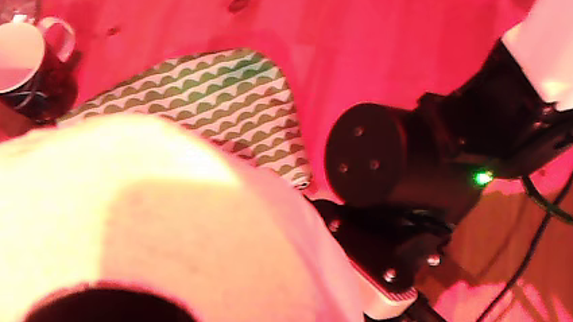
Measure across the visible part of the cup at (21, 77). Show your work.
True size ≈ 9.3 cm
Edge pixels: (20, 22), (23, 115)
Size in pixels = √((23 − 20)² + (115 − 22)²) = 93 px
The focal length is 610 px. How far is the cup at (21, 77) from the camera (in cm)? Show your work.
Distance from the camera = focal length × true size ÷ size in pixels = 610 × 9.3 ÷ 93 = 61.0 cm
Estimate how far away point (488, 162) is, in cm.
36.0
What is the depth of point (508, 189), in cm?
51.2
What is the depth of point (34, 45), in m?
0.608
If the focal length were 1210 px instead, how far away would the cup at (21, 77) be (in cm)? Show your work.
Distance from the camera = focal length × true size ÷ size in pixels = 1210 × 9.3 ÷ 93 = 121.0 cm
